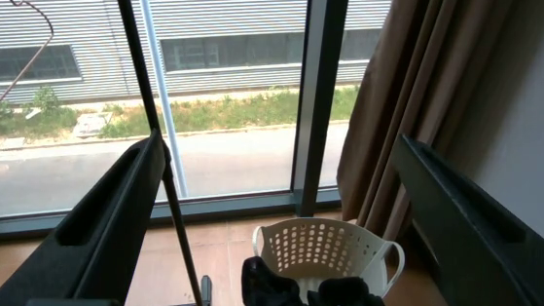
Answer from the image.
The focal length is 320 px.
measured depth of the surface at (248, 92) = 1.3 meters
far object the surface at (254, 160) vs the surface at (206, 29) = The surface at (254, 160)
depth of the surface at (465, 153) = 1.0 meters
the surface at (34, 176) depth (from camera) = 1.4 meters
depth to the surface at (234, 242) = 1.4 meters
